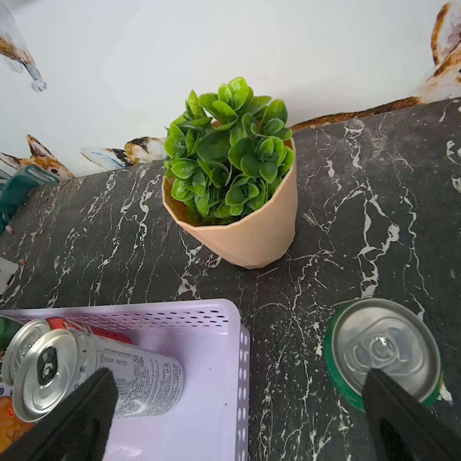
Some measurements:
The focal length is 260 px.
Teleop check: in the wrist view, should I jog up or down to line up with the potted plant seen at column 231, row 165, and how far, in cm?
up by 3.8
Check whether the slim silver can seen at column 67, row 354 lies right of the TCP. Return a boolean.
false
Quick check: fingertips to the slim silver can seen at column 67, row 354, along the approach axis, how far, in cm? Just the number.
6.4
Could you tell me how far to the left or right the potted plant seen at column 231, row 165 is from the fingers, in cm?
left by 0.9
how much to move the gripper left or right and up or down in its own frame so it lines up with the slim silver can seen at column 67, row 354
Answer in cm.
left by 12.3 and down by 6.5
